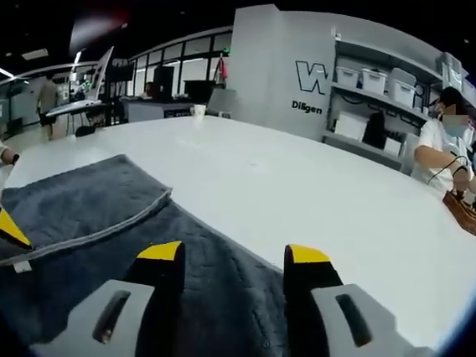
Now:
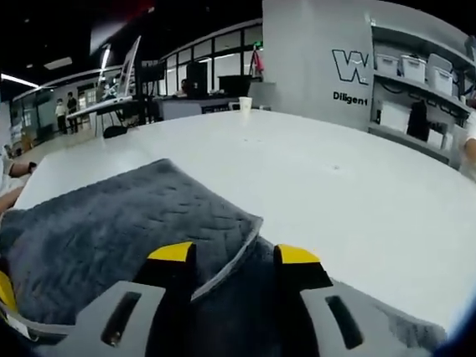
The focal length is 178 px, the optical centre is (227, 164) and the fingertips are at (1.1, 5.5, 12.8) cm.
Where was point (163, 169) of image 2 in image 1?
[121, 163]
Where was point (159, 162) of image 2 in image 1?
[117, 157]
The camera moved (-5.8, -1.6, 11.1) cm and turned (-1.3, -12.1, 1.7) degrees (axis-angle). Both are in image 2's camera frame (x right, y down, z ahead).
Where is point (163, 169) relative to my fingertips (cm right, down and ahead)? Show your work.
Same point in image 1: (121, 163)
Lens distortion: too large to triangulate
Estimated depth: about 27.5 cm
Right of the camera: about -10.3 cm
Down from the camera: about 0.8 cm
From the fingertips = (right, down, depth) - fingertips = (-10.3, 0.8, 27.5) - (1.1, 5.5, 12.8) = (-11.4, -4.7, 14.7) cm
Between the fingers? no
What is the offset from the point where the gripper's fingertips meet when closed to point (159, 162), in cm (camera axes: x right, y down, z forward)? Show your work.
Same point in image 1: (117, 157)
Lens distortion: too large to triangulate
Estimated depth: about 29.5 cm
Right of the camera: about -11.8 cm
Down from the camera: about -0.5 cm
From the fingertips = (right, down, depth) - fingertips = (-11.8, -0.5, 29.5) - (1.1, 5.5, 12.8) = (-12.9, -6.0, 16.7) cm
Between the fingers? no
